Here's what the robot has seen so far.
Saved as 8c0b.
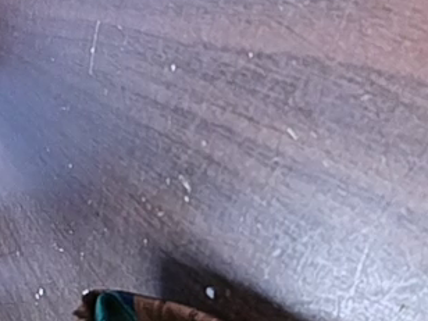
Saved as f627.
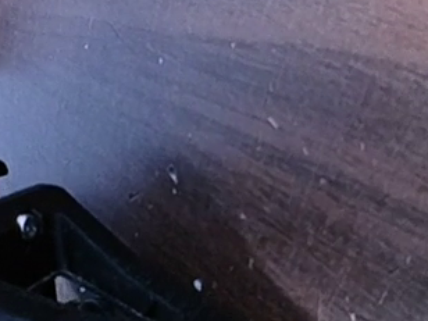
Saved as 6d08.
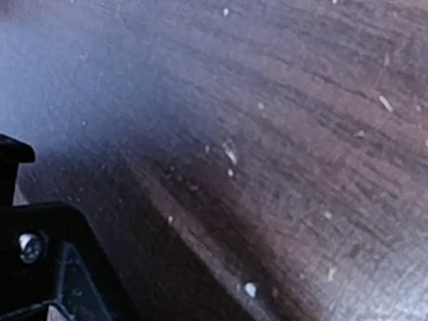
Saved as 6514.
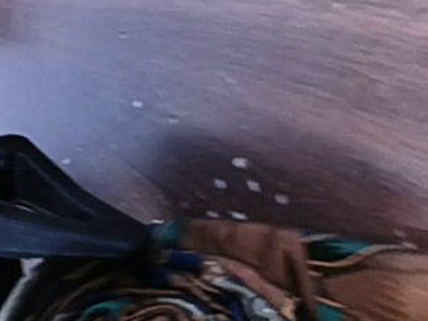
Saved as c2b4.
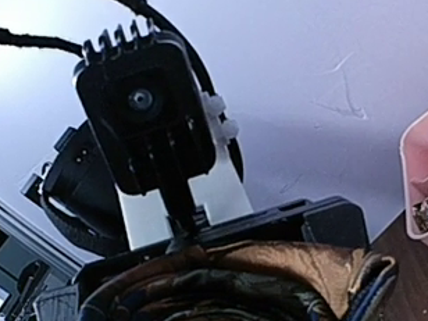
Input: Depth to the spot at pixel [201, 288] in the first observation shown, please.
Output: 12 cm
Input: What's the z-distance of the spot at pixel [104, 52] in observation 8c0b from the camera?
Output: 15 cm
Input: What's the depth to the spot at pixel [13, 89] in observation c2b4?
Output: 70 cm
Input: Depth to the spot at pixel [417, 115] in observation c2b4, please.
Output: 69 cm
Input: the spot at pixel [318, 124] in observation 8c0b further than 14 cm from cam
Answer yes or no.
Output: no
